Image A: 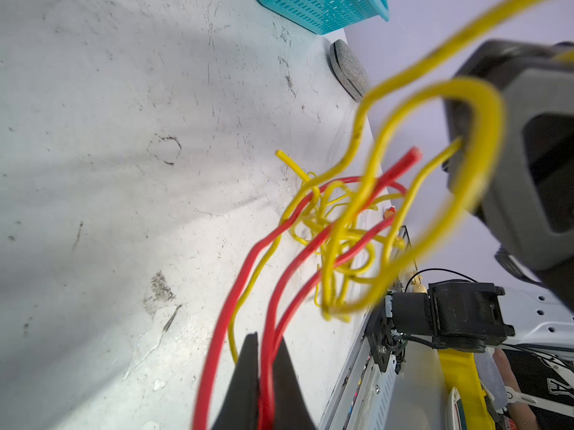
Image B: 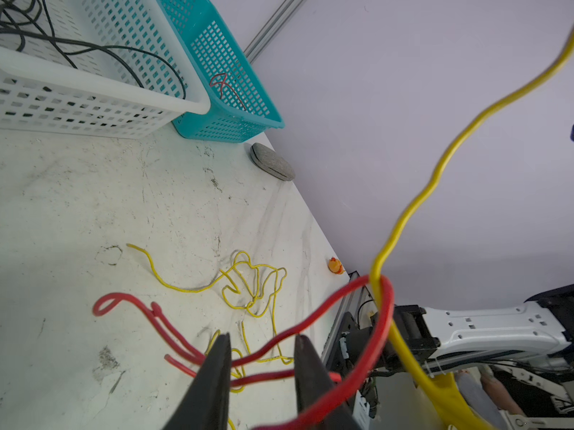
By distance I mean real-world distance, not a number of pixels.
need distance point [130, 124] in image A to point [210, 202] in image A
Roughly 3 inches.
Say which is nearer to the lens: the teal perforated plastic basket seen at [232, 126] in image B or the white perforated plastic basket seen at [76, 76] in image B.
The white perforated plastic basket is closer to the camera.
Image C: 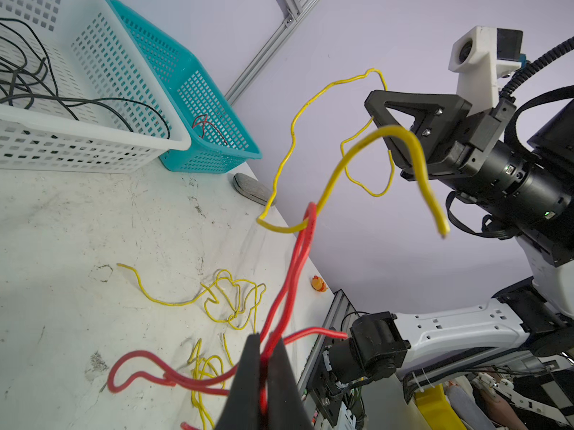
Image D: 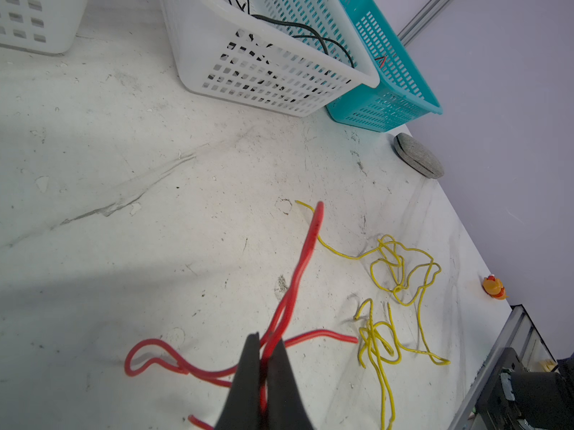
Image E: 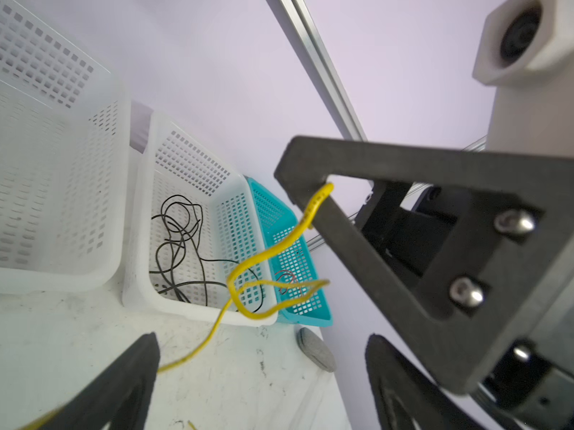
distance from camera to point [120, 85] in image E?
Around 14 inches.
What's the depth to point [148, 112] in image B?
Maybe 10 inches.
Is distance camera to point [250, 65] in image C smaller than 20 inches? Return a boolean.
False
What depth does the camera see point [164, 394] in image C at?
It's roughly 9 inches from the lens.
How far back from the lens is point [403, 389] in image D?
Its depth is about 11 inches.
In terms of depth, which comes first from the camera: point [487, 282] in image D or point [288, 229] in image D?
Closer: point [288, 229] in image D
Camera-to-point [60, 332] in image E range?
Somewhere near 9 inches.
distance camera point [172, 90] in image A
That's 7 inches.
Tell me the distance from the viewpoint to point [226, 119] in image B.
Estimated at 15 inches.
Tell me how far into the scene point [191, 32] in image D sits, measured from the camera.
Maybe 7 inches.
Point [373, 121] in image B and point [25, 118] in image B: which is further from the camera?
Point [373, 121] in image B sits farther back.
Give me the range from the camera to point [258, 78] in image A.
That's 10 inches.
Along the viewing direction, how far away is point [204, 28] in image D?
Maybe 7 inches.
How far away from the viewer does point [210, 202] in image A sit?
That's 7 inches.
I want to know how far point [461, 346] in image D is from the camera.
Close to 15 inches.
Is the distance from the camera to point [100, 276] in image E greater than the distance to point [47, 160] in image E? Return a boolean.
False
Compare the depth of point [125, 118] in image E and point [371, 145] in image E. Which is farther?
It would be point [125, 118] in image E.
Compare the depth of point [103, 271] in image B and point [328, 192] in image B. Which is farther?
Point [328, 192] in image B is farther.
